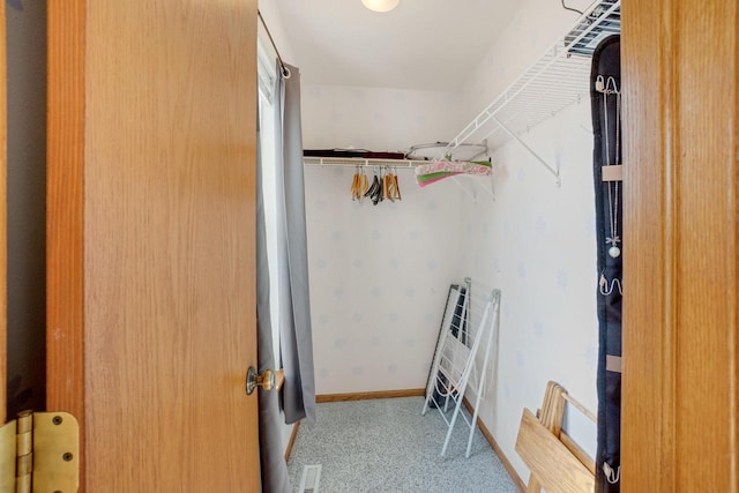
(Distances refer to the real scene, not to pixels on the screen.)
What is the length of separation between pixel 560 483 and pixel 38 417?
5.19 feet

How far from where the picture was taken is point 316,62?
207 centimetres

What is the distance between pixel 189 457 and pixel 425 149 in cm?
206

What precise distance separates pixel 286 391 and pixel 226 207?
3.96ft

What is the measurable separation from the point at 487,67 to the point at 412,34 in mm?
551

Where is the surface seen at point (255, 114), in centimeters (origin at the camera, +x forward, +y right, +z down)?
(88, -34, -39)

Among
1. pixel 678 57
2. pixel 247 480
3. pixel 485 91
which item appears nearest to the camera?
pixel 678 57

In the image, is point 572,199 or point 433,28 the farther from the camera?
point 433,28

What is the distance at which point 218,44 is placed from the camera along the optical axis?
622 millimetres

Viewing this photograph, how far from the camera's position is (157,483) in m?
0.44

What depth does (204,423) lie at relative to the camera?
1.86 feet

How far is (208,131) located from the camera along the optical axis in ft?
1.89

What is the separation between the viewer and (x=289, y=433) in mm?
1850

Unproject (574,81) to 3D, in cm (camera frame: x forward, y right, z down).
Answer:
(114, 79, -64)

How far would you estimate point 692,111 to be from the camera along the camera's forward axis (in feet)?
1.29

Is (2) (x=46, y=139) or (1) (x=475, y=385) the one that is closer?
(2) (x=46, y=139)

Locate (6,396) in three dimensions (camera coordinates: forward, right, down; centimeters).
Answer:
(28, -35, 14)

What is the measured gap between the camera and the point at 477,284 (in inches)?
85.4

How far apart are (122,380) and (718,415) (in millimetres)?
751

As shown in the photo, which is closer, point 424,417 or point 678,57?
point 678,57

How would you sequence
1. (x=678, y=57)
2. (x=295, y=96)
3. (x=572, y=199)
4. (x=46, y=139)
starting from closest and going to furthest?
(x=46, y=139), (x=678, y=57), (x=572, y=199), (x=295, y=96)

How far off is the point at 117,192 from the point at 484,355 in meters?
2.17

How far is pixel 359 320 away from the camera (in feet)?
8.02
